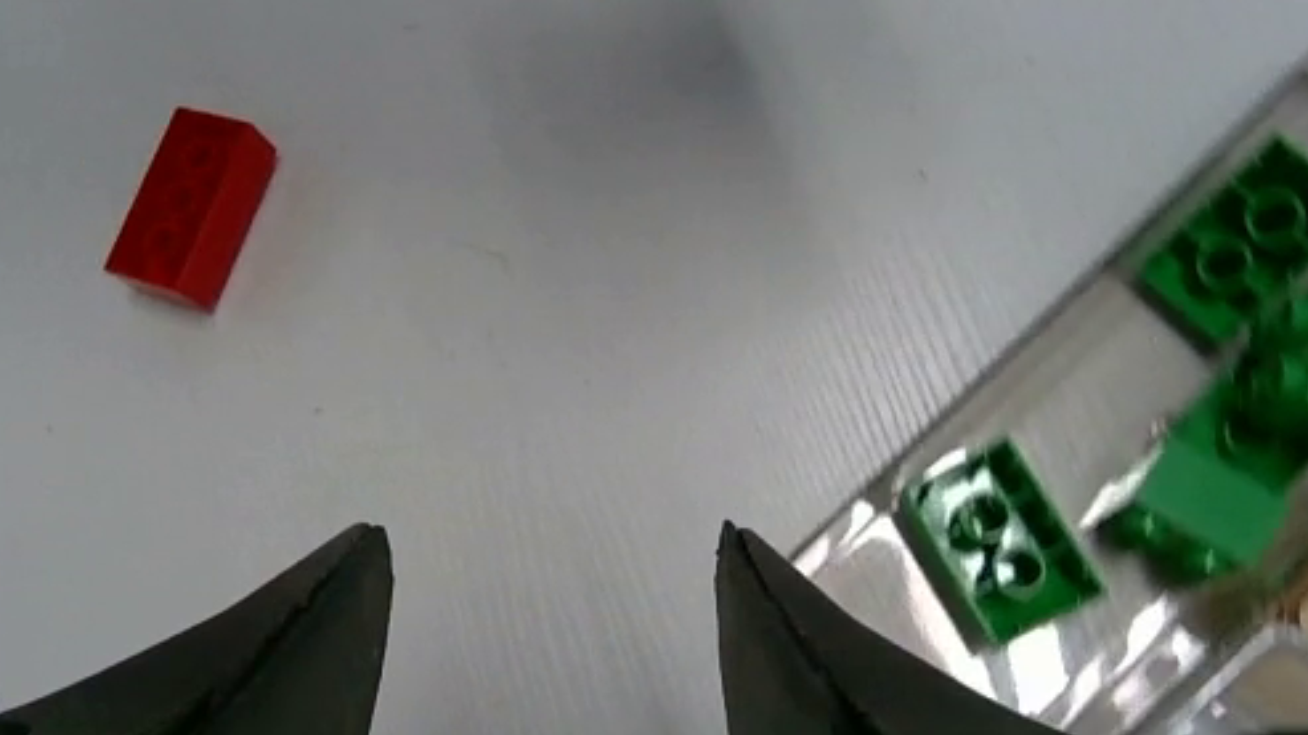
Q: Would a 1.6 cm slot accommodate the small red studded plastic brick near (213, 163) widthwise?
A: No.
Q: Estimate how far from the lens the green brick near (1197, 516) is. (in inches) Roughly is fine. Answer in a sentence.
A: The range from the camera to the green brick near (1197, 516) is 10 in.
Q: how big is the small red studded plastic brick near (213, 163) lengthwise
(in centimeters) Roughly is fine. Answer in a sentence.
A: Physically, the small red studded plastic brick near (213, 163) is about 6 cm in length.
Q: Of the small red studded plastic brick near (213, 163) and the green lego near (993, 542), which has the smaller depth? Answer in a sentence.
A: Between the small red studded plastic brick near (213, 163) and the green lego near (993, 542), the lens is nearest to the green lego.
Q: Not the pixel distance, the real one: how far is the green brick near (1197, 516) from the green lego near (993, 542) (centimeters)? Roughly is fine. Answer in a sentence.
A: From the green brick near (1197, 516) to the green lego near (993, 542) it is 5 cm.
